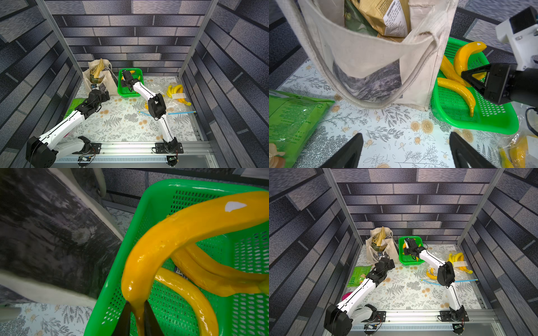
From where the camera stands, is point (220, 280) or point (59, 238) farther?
point (220, 280)

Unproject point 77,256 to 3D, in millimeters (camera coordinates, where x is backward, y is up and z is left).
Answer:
(-160, -7, 99)

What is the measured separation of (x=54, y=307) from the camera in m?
0.249

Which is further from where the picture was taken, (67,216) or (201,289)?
(201,289)

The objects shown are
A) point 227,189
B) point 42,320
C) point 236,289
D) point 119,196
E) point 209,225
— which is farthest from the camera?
point 119,196

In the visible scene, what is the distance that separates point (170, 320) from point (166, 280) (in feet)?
0.275

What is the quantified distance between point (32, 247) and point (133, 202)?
281mm

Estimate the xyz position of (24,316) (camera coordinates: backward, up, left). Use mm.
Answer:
(-251, -159, 295)

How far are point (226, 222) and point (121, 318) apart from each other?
0.107 meters

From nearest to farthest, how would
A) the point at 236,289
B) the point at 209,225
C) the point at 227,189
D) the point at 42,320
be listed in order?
the point at 209,225 → the point at 236,289 → the point at 227,189 → the point at 42,320

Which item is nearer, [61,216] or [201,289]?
[61,216]

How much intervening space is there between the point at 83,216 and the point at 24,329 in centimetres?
32.9

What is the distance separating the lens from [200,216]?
7.7cm

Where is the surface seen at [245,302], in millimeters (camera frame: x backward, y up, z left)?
(-168, -83, -196)

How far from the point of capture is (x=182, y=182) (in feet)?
0.663

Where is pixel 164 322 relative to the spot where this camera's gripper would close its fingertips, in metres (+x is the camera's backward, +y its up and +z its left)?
(-0.108, -0.089, -0.063)

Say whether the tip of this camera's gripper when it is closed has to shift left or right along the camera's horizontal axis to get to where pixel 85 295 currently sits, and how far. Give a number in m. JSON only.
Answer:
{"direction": "left", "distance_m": 0.077}

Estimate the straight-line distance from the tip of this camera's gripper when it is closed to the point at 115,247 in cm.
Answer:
12.0

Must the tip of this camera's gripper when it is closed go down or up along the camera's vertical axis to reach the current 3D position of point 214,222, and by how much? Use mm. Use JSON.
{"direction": "up", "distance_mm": 73}

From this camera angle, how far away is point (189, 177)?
0.213 metres

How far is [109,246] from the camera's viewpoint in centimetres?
18.3

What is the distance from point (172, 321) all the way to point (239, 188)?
278 mm

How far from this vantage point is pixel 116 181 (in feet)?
0.964

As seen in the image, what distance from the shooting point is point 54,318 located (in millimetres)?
239

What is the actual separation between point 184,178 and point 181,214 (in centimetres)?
20.3

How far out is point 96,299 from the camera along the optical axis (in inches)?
6.13

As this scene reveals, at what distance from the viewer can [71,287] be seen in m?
0.134
